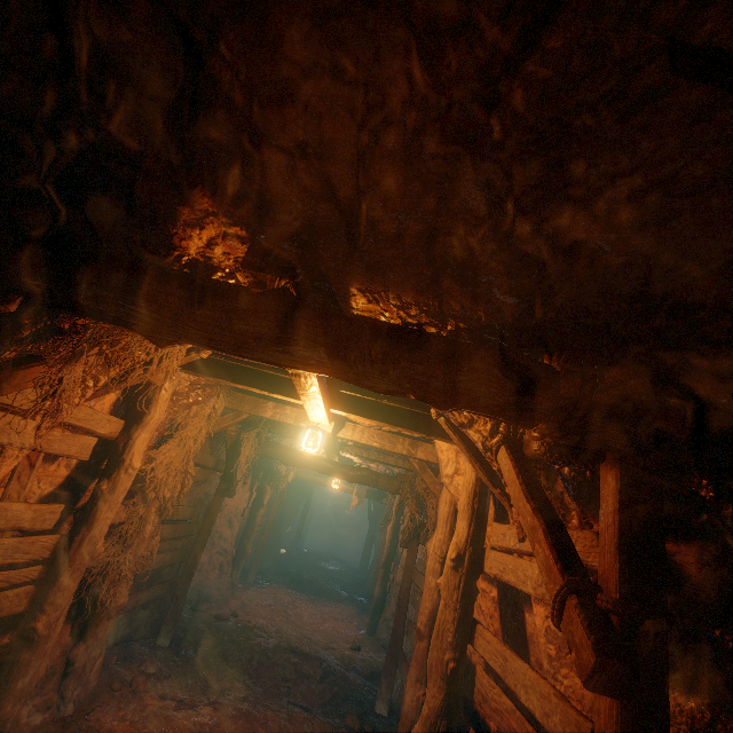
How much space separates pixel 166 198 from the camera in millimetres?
2211

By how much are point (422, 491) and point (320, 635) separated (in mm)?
5719

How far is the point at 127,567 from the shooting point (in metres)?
4.86

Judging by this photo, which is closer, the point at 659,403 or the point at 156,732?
the point at 659,403

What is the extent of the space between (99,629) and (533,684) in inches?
200

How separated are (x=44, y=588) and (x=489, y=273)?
5201 millimetres

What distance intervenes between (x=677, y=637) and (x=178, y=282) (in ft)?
10.8

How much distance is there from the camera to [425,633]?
4.66 m

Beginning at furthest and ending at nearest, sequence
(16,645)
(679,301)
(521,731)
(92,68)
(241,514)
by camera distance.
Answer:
(241,514) → (16,645) → (521,731) → (679,301) → (92,68)

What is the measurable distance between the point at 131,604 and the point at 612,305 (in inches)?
293

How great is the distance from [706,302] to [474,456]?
7.73ft

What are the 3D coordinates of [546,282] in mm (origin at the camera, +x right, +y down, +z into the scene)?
(1010, -471, 2053)

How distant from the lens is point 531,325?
7.72 feet

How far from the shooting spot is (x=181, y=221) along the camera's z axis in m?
2.38

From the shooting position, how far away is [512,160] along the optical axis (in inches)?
58.9

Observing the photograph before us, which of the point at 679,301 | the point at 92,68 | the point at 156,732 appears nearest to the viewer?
the point at 92,68

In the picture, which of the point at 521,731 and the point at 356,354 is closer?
the point at 356,354

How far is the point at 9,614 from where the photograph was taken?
3541mm

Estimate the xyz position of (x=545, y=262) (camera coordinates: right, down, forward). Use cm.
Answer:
(94, -55, 193)

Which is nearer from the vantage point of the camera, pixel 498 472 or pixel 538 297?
pixel 538 297

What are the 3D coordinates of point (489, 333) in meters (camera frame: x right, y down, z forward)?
(0.84, -0.22, 2.51)

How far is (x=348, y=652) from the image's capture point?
8672mm

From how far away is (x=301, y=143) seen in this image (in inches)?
63.9
